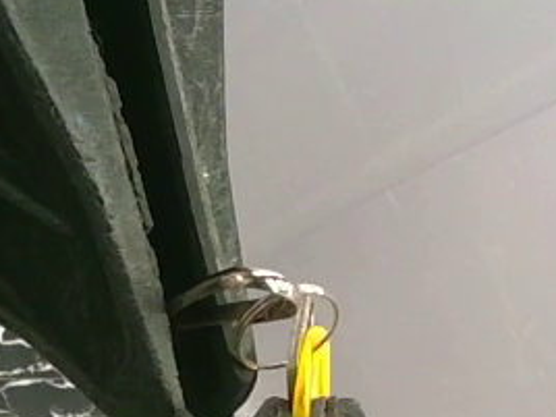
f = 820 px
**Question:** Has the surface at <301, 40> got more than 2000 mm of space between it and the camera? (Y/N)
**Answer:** N.

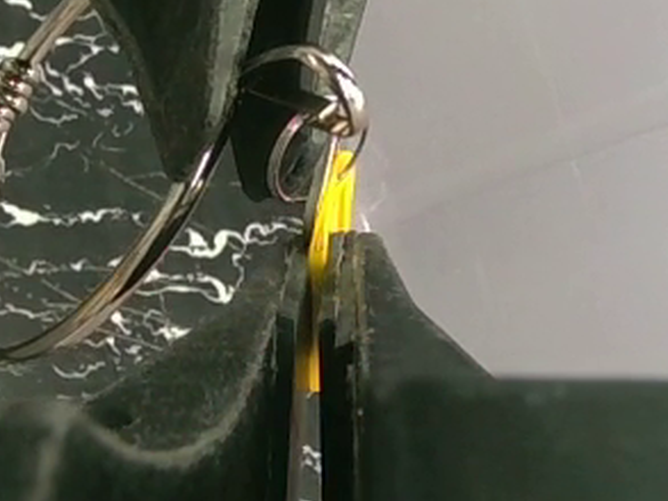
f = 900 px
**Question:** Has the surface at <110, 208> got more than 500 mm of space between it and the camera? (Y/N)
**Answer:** Y.

